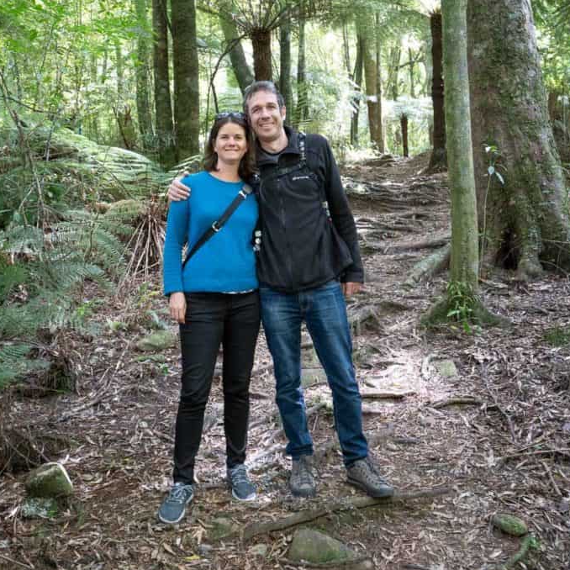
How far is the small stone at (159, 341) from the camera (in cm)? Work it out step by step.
Edge pixels: (136, 347), (177, 335)
True size ≈ 37.4 cm
Apparent size = √((177 - 136)² + (347 - 335)²) = 43 px
Focal length ≈ 600 px
Depth = focal length · true size / apparent size = 600 · 37.4 / 43 = 521.9 cm
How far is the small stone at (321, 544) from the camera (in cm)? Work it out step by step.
Edge pixels: (290, 543), (355, 555)
True size ≈ 29.9 cm
Apparent size = √((355 - 290)² + (555 - 543)²) = 66 px
Depth = focal length · true size / apparent size = 600 · 29.9 / 66 = 271.8 cm
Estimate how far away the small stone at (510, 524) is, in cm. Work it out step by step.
Edge pixels: (491, 517), (528, 533)
True size ≈ 18.5 cm
Apparent size = √((528 - 491)² + (533 - 517)²) = 40 px
Depth = focal length · true size / apparent size = 600 · 18.5 / 40 = 277.5 cm
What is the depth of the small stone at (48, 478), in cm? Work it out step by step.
Edge pixels: (24, 482), (72, 482)
True size ≈ 24.4 cm
Apparent size = 72 - 24 = 48 px
Depth = focal length · true size / apparent size = 600 · 24.4 / 48 = 305.0 cm
